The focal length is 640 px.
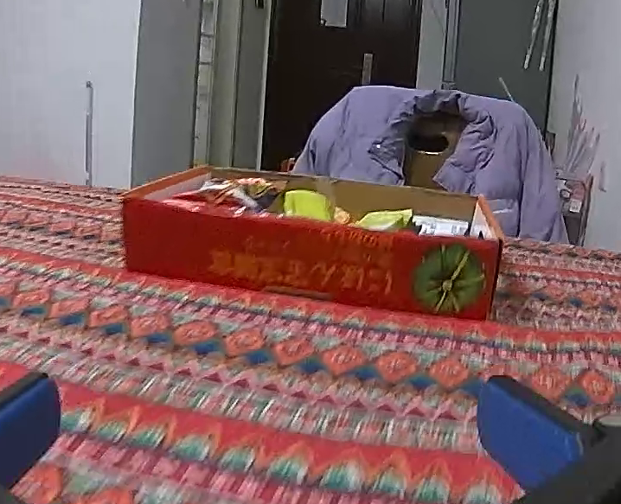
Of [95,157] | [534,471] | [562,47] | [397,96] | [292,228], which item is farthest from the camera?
[95,157]

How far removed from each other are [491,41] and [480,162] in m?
1.915

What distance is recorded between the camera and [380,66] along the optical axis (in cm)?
481.6

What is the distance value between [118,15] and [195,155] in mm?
1271

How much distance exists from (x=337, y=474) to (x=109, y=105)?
9.734 feet

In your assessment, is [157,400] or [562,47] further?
[562,47]

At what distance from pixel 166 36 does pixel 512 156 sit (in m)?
2.391

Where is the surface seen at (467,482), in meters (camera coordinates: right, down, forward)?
(0.078, 0.113, 0.295)

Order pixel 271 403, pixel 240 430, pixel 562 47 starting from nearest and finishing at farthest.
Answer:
pixel 240 430 → pixel 271 403 → pixel 562 47

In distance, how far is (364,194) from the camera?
731mm

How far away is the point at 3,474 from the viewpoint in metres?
0.098

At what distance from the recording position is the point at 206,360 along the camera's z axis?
0.409 m

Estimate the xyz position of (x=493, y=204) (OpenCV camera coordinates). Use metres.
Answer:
(0.389, -0.099, 1.327)

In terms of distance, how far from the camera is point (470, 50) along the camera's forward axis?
3.022 m

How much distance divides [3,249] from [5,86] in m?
2.901

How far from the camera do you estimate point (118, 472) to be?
27.9cm

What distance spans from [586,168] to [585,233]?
255 millimetres

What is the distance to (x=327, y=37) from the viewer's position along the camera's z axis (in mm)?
4827

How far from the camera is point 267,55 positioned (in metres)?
4.931

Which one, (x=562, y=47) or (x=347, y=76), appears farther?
(x=347, y=76)

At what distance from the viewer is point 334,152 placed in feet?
4.847

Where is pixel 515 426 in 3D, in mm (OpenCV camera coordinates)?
(40, 34, 116)

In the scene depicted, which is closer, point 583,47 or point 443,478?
point 443,478
